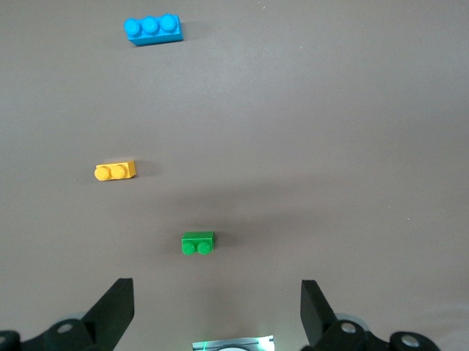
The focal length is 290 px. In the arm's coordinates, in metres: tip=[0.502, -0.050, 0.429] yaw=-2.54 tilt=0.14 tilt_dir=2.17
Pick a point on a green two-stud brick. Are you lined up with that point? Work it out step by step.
Green two-stud brick: at (198, 243)
Going straight down, the gripper lands at: (231, 160)
Error right in the image ≈ -0.069 m
Error up in the image ≈ -0.159 m
Image right, in the arm's axes = (cos(yaw), sin(yaw)) = (cos(-2.54), sin(-2.54)) = (-0.824, -0.566)
Image up, in the arm's axes = (-sin(yaw), cos(yaw)) = (0.566, -0.824)
Move = error right * image right + error up * image up = -0.069 * (-0.824, -0.566) + (-0.159) * (0.566, -0.824) = (-0.033, 0.170) m
New position = tip + move = (0.502, -0.050) + (-0.033, 0.170) = (0.469, 0.120) m
Distance to move = sqrt((-0.033)^2 + 0.170^2) = 0.173 m
Lined up (within 0.02 m)? 0.173 >= 0.02, so no
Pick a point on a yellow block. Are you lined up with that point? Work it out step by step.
Yellow block: at (115, 171)
Going straight down, the gripper lands at: (231, 160)
Error right in the image ≈ -0.219 m
Error up in the image ≈ -0.006 m
Image right, in the arm's axes = (cos(yaw), sin(yaw)) = (cos(-2.54), sin(-2.54)) = (-0.824, -0.566)
Image up, in the arm's axes = (-sin(yaw), cos(yaw)) = (0.566, -0.824)
Move = error right * image right + error up * image up = -0.219 * (-0.824, -0.566) + (-0.006) * (0.566, -0.824) = (0.177, 0.129) m
New position = tip + move = (0.502, -0.050) + (0.177, 0.129) = (0.679, 0.079) m
Distance to move = sqrt(0.177^2 + 0.129^2) = 0.219 m
Lined up (within 0.02 m)? 0.219 >= 0.02, so no
